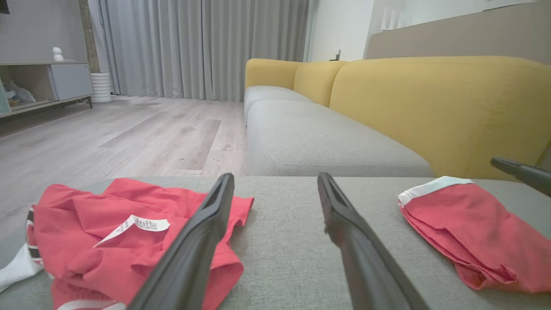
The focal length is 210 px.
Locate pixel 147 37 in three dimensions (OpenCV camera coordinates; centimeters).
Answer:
(-184.0, -181.0, 290.9)

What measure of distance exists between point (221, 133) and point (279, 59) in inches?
83.02

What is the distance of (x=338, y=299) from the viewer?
0.605ft

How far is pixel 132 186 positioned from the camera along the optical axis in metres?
0.255

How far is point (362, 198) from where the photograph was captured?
342 mm

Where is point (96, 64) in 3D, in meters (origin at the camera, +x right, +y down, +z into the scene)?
(-2.164, -1.206, 2.422)

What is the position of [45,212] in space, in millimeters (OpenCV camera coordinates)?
(-202, 42, 173)

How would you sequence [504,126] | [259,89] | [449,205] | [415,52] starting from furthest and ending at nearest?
[259,89]
[415,52]
[504,126]
[449,205]

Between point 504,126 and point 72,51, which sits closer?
point 504,126

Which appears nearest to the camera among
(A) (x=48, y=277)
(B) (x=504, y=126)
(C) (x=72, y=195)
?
(A) (x=48, y=277)

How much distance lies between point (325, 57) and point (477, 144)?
2211 millimetres

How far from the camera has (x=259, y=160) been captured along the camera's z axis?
65.5 centimetres

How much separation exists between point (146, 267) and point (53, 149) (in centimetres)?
175.7

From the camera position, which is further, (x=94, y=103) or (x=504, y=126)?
(x=94, y=103)

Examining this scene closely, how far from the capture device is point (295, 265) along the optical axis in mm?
213

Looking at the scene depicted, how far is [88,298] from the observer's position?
0.152 m

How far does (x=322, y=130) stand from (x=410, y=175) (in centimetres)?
31.7

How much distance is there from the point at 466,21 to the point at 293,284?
132.3 cm

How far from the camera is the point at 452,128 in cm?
64.3

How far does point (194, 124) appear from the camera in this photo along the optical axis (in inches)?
79.93

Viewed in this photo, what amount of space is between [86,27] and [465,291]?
139.43 inches

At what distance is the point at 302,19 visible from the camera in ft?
10.251
